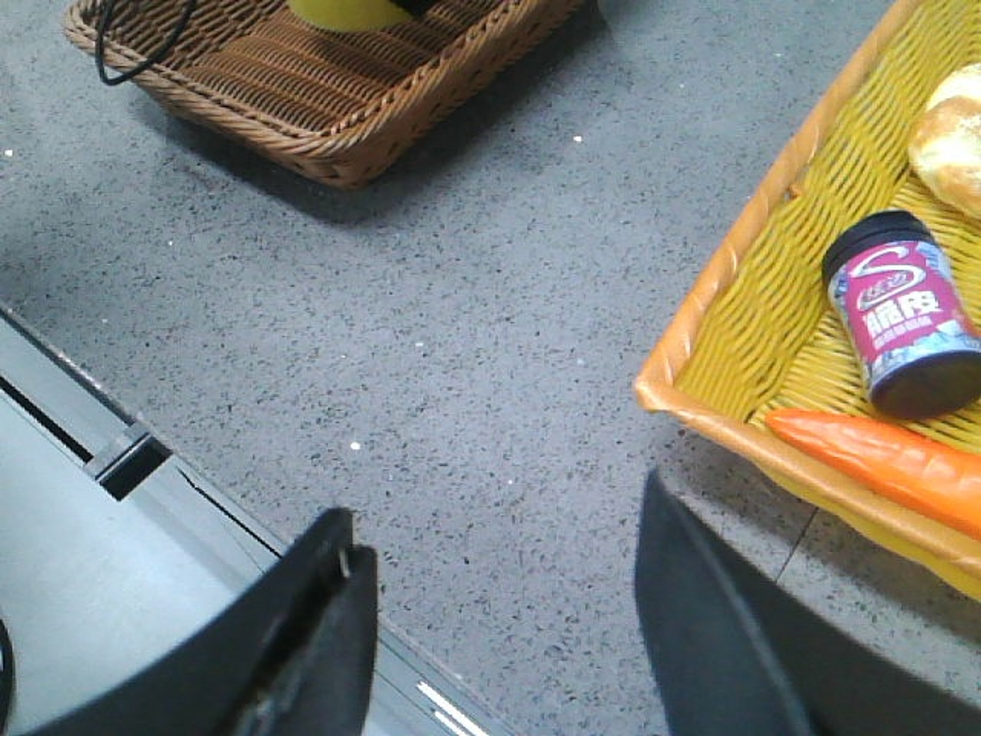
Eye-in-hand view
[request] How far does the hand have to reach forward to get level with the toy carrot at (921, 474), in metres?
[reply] approx. 0.147 metres
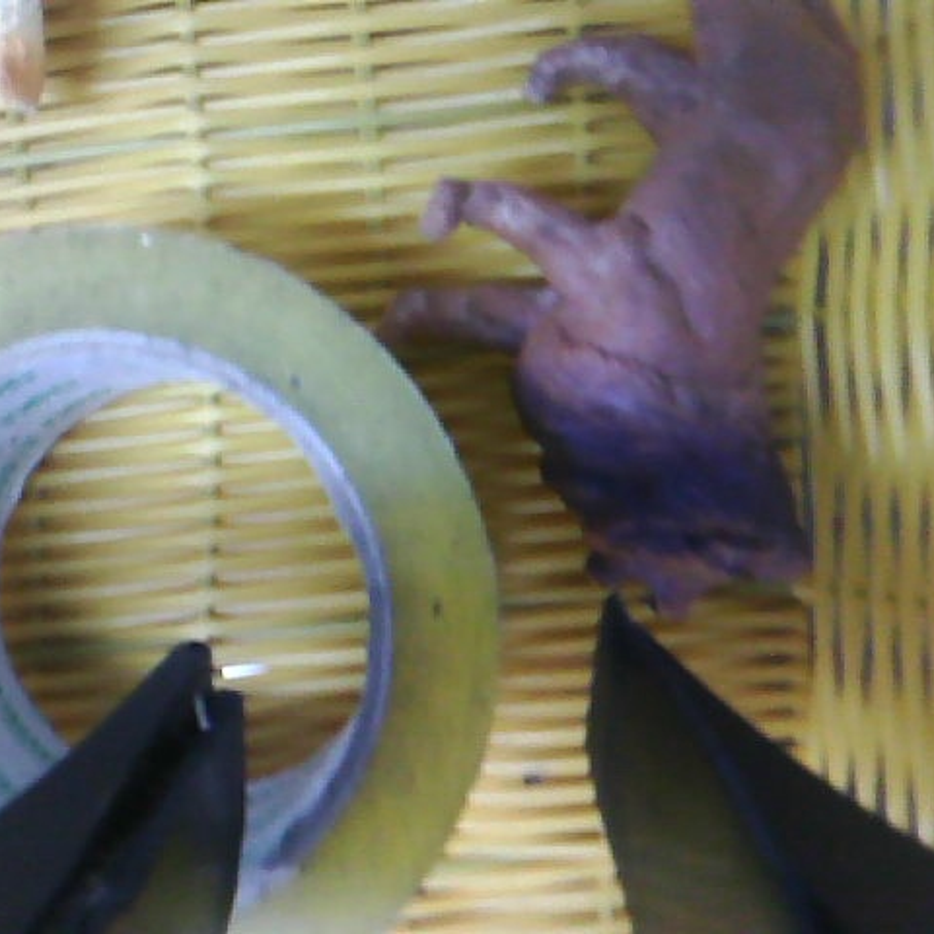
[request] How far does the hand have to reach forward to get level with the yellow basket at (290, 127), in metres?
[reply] approx. 0.090 metres
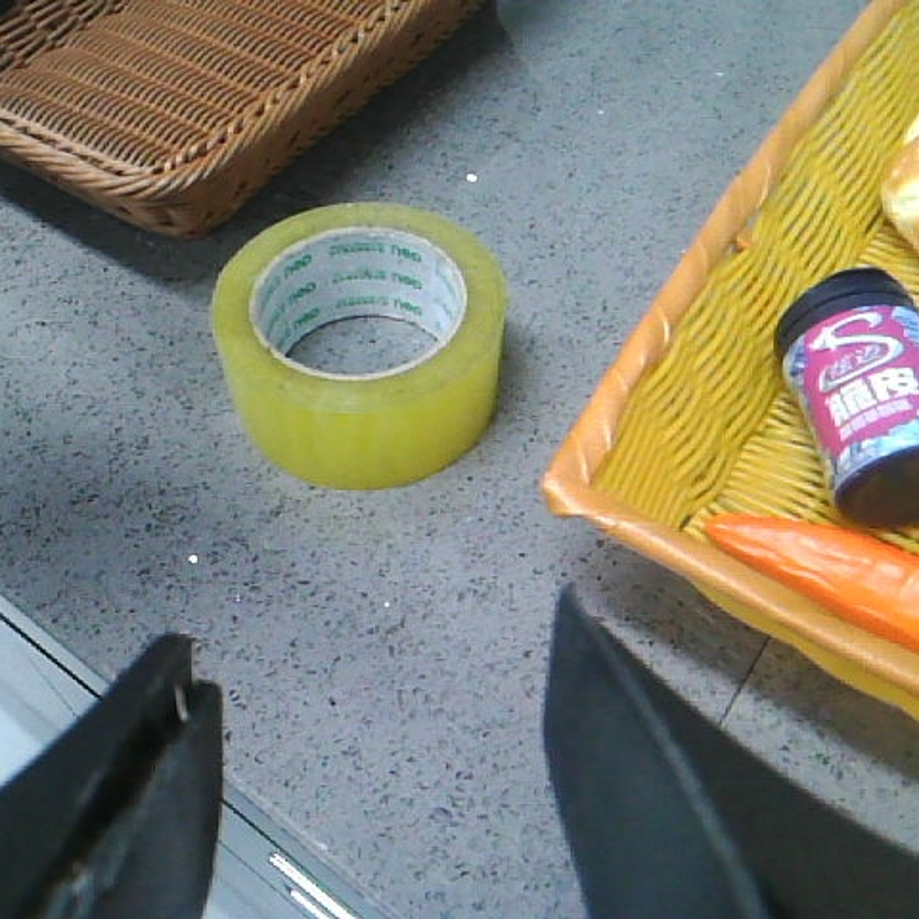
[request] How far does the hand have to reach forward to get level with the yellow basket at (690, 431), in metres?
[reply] approx. 0.205 metres
